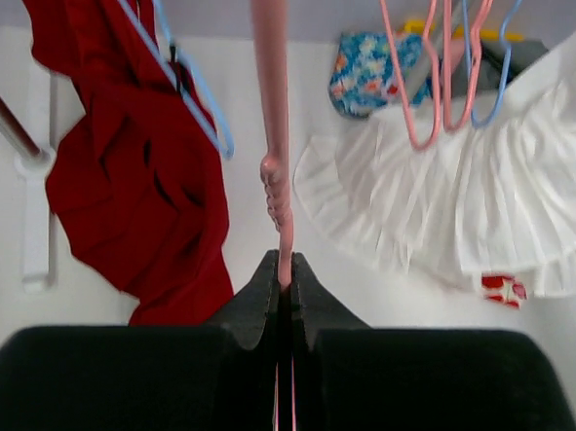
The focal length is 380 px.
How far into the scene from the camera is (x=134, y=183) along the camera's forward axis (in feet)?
1.723

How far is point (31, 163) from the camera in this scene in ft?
1.713

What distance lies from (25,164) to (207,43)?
0.362m

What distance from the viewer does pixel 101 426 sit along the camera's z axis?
0.029 metres

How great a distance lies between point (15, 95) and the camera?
1.939ft

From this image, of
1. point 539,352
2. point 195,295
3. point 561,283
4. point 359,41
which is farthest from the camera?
point 359,41

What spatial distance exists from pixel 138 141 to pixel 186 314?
24.1cm

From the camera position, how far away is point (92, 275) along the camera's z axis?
509mm

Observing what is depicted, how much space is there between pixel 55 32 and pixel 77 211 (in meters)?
0.261

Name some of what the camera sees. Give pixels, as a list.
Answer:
- thin pink hanger (271,103)

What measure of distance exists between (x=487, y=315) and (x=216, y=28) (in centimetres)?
65.4

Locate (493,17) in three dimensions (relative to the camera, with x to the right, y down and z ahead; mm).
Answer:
(386, -373, 696)

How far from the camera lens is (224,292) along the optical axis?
0.515 meters

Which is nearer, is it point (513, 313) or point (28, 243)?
point (28, 243)

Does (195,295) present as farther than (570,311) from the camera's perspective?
No

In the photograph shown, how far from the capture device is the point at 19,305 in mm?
484

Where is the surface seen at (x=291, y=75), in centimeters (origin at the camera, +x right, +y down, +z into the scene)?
(0.7, -25.4, 68.4)

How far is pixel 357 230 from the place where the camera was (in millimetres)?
583
